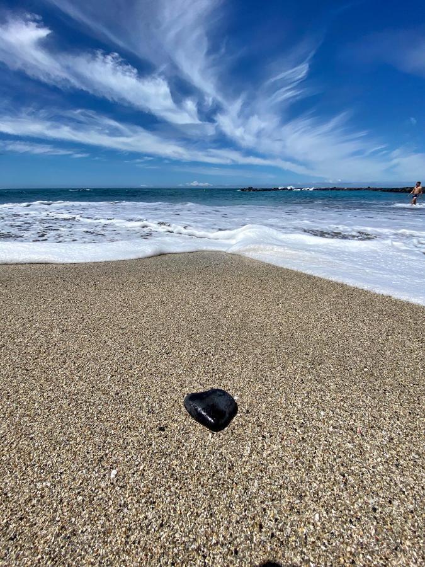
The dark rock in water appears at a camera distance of 37.5 cm.
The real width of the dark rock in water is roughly 6.0 cm.
